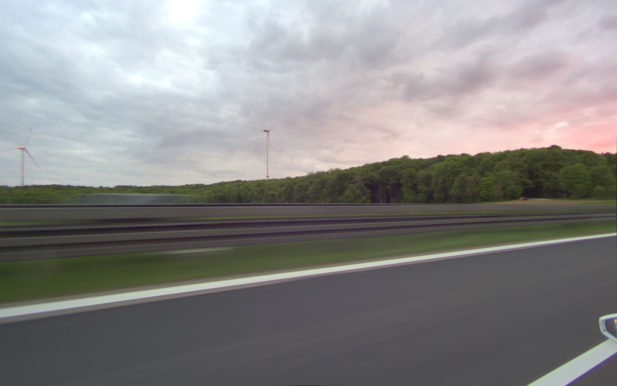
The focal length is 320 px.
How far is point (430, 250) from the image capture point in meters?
8.27

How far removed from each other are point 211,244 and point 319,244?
2951 mm

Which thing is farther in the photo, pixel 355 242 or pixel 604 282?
pixel 355 242

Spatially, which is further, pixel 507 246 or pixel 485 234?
pixel 485 234

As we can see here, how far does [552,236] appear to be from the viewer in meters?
11.7

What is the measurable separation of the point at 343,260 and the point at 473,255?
11.4 feet

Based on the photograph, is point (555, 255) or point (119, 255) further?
point (555, 255)

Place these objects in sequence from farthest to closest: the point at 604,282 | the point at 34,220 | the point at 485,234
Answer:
the point at 485,234, the point at 604,282, the point at 34,220

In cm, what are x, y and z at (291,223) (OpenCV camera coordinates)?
(-55, 79, 925)

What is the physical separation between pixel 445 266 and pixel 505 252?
2.92 m

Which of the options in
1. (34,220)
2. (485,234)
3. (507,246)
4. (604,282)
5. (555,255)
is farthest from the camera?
(485,234)

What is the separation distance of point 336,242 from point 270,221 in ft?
6.49

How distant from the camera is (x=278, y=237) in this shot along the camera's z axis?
6.59 metres

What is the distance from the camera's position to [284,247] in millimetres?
7469

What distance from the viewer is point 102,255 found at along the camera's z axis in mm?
4890

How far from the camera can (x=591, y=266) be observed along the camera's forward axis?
22.7 feet

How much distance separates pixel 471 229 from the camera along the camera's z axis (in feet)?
35.8

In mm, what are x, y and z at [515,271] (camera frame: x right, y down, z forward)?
(4108, 1459, 6347)

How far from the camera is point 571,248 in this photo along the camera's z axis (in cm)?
919

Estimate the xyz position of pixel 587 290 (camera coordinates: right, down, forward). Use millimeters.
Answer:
(4522, 1493, 5176)

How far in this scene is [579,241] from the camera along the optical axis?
35.6ft

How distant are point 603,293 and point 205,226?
311 inches

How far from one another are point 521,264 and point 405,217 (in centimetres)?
459
